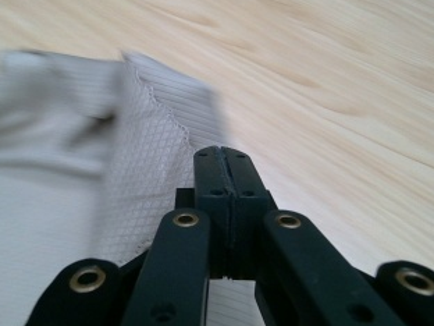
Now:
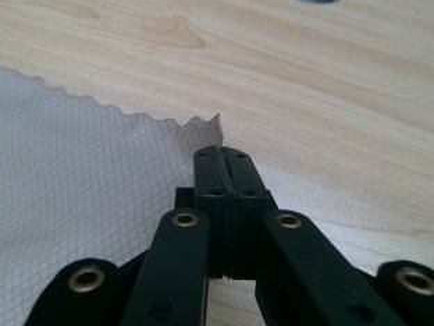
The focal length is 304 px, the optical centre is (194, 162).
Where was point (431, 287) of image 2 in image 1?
on the gripper
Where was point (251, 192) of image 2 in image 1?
on the gripper
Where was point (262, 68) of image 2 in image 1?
out of view
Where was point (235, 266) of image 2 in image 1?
on the gripper
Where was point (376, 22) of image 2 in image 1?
out of view
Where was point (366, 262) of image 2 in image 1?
out of view
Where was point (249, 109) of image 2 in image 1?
out of view
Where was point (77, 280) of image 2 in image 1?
on the gripper
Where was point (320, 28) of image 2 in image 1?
out of view
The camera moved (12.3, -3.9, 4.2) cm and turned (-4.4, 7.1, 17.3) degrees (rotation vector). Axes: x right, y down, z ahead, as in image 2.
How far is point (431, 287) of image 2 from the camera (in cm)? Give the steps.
Same point in image 1: it moves with the camera, so can't triangulate
Depth by eye ≈ 5.5 cm
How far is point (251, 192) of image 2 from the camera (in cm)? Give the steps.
Same point in image 1: it moves with the camera, so can't triangulate
Depth by eye ≈ 8.2 cm
